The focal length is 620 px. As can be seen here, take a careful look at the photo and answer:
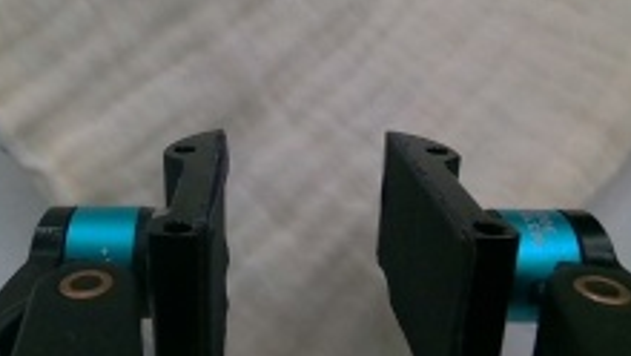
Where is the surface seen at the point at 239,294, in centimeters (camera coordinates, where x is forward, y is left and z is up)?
(11.7, 1.5, -2.2)

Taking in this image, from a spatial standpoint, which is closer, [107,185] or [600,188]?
[107,185]

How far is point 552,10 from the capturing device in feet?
0.51

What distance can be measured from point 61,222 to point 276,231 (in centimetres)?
5.1

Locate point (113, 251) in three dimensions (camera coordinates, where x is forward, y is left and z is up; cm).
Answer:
(7.7, 2.6, -0.9)

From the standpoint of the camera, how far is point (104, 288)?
68mm

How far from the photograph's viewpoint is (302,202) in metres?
0.12

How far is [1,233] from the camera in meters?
0.12

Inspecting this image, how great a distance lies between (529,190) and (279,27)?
0.07 metres

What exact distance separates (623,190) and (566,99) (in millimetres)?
23

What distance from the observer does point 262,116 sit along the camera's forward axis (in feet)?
0.43

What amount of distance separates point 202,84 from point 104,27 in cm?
2.5

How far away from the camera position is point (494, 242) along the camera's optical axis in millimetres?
71

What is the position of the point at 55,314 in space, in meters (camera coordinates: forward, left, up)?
(0.063, 0.027, -0.014)

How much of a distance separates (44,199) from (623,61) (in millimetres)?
131

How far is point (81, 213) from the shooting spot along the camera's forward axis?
80 mm

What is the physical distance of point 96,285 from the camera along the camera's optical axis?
0.230ft

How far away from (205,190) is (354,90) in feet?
0.21

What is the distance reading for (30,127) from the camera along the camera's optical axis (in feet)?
0.40
